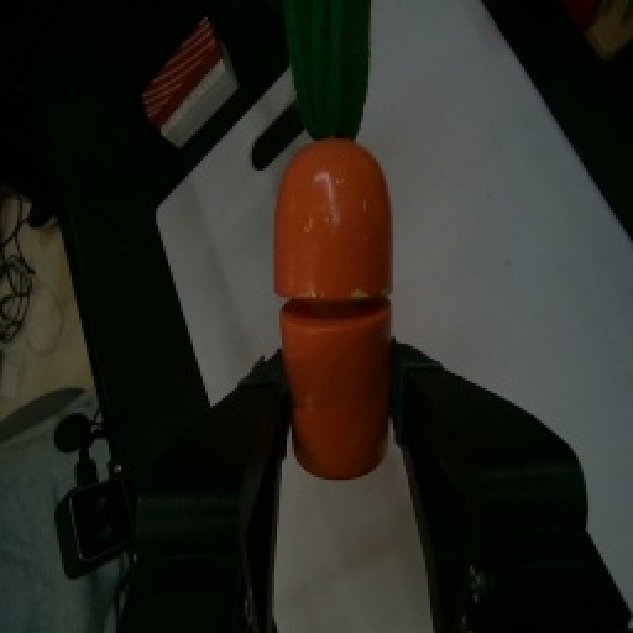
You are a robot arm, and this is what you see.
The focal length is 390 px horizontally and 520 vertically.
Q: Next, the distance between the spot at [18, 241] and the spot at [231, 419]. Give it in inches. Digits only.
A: 73.1
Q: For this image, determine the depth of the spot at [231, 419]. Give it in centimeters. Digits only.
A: 9.4
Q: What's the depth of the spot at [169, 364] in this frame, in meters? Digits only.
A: 0.320
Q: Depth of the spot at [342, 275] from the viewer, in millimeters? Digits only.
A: 102
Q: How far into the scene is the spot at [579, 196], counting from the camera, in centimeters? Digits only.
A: 22.0
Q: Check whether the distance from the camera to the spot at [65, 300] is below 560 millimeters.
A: no
